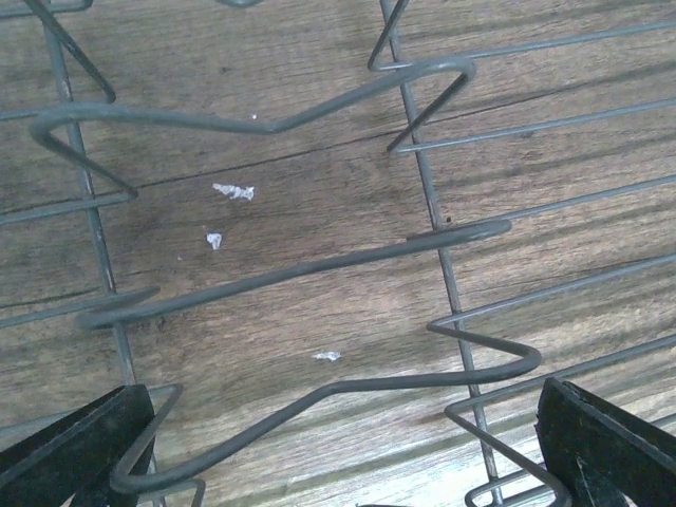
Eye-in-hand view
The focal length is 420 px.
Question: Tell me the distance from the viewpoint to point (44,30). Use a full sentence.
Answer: From where the picture was taken, point (44,30) is about 5.6 in away.

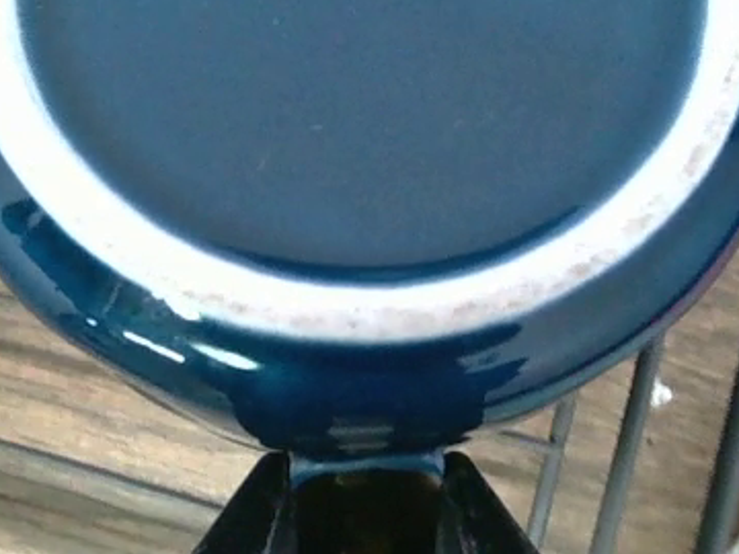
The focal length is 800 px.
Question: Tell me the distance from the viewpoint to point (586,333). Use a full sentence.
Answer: From where the picture was taken, point (586,333) is about 2.5 in away.

